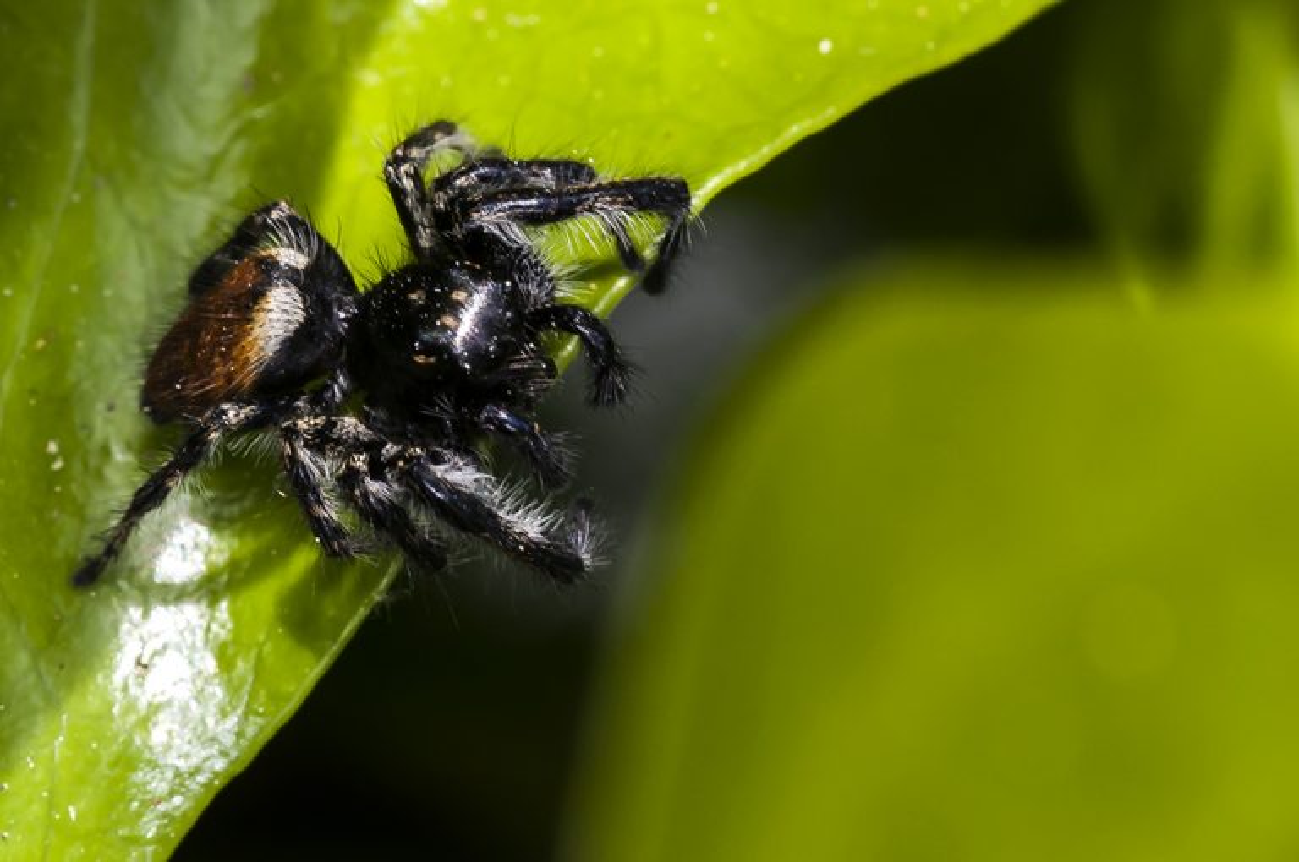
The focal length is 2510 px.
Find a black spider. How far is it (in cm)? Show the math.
Pixel: (403, 355)
Opposite edges: (73, 578), (687, 213)
Span in the image = √((687 - 73)² + (578 - 213)²) = 714 px
True span ≈ 1.3 cm
Distance = focal length · true span / span in the image = 2510 · 1.3 / 714 = 4.6 cm
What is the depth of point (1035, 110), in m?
0.052
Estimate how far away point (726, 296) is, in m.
0.060
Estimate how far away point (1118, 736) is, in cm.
3.8
